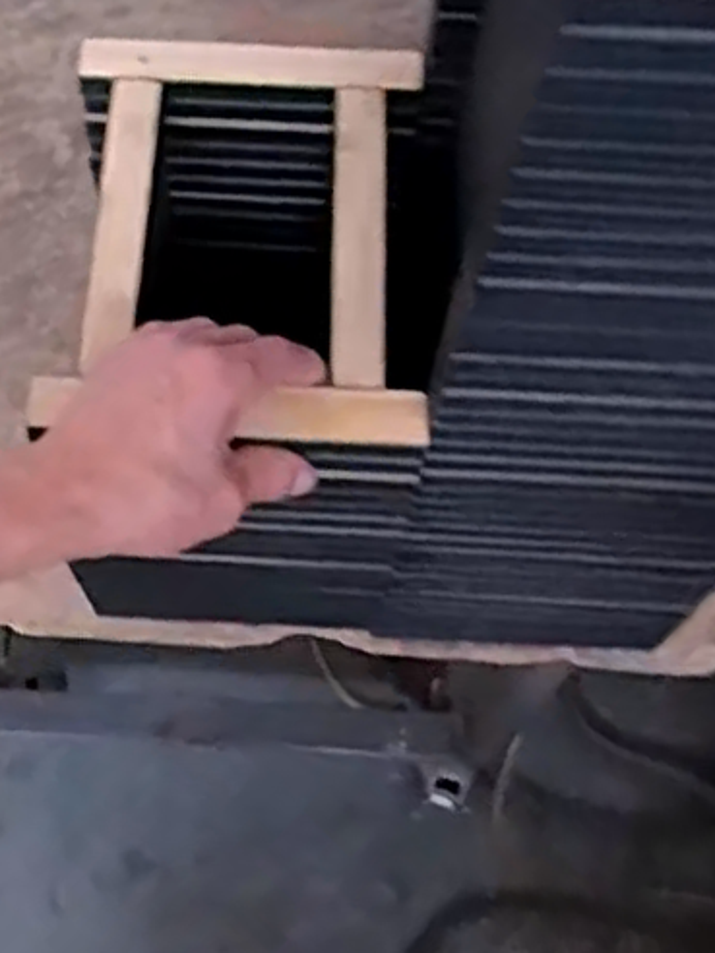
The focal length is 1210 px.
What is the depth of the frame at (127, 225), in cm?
59.6
